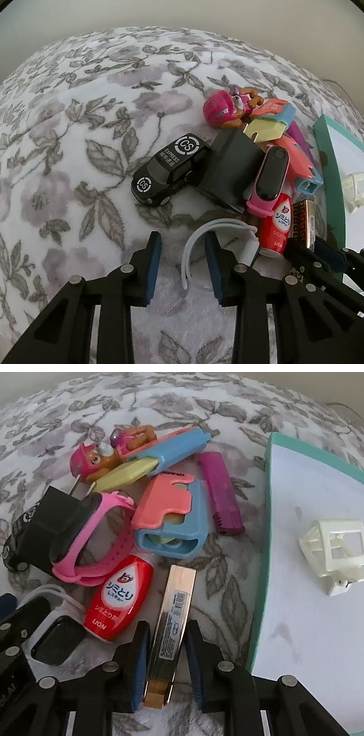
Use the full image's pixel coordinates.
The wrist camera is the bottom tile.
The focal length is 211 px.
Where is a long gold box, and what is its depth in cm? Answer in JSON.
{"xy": [172, 625], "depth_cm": 11.0}
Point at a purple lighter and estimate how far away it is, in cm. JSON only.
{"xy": [221, 492], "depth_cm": 14.5}
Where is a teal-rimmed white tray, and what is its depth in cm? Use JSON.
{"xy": [321, 638], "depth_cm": 11.1}
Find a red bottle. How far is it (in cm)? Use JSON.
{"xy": [118, 598], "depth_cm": 11.7}
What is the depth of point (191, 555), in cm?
11.9
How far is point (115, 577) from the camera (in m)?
0.121
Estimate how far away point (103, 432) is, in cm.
19.8
